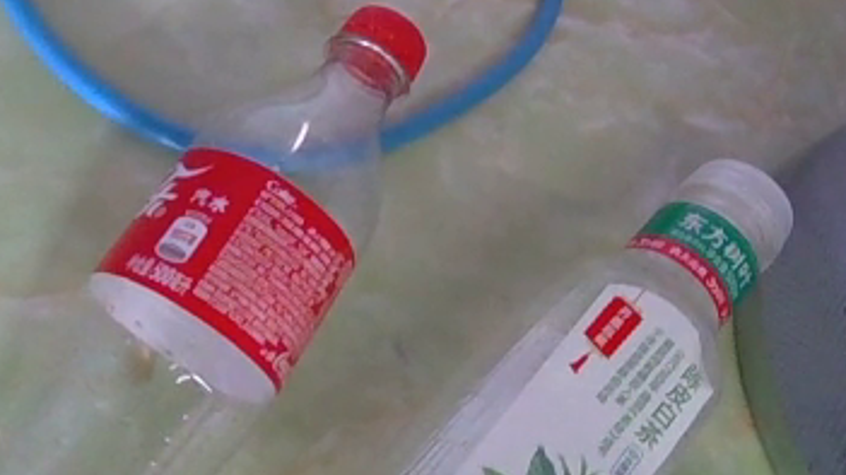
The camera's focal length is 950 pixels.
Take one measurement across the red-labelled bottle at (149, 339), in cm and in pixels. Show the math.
Real size ≈ 6.4 cm
Edges: (88, 294), (254, 415)
Size in the image = √((254 - 88)² + (415 - 294)²) = 205 px
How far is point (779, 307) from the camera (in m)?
0.346
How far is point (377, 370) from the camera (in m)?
0.311
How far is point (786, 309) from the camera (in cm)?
34.2
